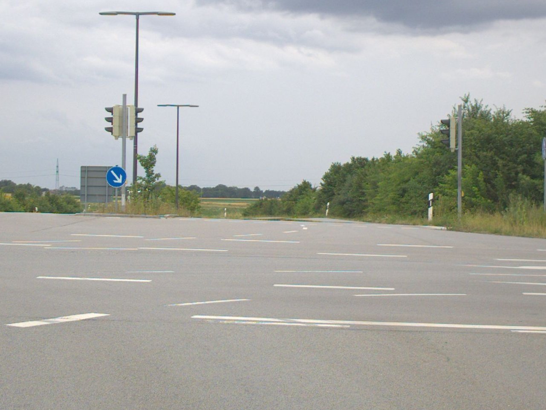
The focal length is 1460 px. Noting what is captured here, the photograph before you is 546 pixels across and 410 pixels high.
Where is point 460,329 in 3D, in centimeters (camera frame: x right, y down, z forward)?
(177, 117, 1392)

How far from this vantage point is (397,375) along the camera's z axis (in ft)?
35.9

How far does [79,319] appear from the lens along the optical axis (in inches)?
543

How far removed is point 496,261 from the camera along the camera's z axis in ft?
79.1

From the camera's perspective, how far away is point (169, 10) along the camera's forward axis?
48.8 metres

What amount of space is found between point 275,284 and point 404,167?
167 ft

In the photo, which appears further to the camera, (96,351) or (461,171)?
(461,171)

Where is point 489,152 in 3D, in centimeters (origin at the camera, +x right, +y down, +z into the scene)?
(741, -178, 5018)

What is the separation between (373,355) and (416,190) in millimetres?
47113

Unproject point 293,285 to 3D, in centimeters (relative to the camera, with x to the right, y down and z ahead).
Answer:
(25, 98, 1797)

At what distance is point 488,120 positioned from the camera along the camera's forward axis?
51378 millimetres

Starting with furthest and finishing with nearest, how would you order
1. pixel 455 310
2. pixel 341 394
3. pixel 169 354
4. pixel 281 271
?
1. pixel 281 271
2. pixel 455 310
3. pixel 169 354
4. pixel 341 394

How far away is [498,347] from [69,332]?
371cm

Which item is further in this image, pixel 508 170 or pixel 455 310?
pixel 508 170

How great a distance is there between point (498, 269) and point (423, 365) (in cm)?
1057

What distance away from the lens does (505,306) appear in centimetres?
1633

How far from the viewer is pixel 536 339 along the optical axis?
13.3 m

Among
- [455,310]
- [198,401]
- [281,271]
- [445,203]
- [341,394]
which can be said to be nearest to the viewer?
[198,401]

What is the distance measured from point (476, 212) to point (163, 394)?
3093cm

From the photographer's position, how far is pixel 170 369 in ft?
35.2

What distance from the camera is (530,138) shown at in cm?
4874

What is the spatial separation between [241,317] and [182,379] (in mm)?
3954

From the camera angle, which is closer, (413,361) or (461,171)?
(413,361)
